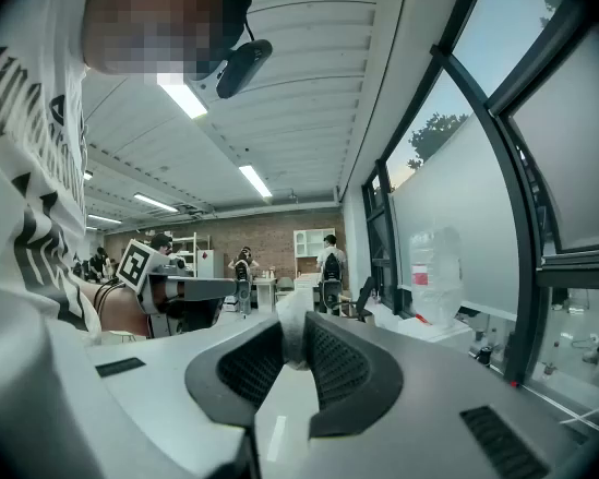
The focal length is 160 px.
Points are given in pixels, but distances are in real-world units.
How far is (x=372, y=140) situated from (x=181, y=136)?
2.54 meters

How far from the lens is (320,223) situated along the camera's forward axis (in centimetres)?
425.9

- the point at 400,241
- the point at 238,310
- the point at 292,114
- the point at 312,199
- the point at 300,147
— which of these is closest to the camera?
the point at 292,114

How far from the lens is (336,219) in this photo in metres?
4.21

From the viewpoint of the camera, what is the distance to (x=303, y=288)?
11.400ft

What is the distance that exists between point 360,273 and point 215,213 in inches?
160.38

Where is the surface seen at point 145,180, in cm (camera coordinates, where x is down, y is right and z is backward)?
(-113.7, -302.8, -241.2)

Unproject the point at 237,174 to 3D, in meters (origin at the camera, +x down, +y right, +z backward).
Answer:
(-1.249, -1.189, -2.899)

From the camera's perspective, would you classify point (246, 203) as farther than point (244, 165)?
Yes

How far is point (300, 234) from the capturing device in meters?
4.05

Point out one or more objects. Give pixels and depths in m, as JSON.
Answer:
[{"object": "jug", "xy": [436, 274], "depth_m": 0.609}]

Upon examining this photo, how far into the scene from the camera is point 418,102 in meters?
1.03

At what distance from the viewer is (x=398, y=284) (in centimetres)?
199.2

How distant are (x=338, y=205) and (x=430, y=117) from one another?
308.6cm

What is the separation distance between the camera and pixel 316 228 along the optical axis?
4.25 meters

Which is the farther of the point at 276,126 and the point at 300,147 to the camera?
the point at 300,147

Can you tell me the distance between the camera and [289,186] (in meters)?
3.72

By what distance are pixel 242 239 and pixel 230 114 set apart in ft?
11.06
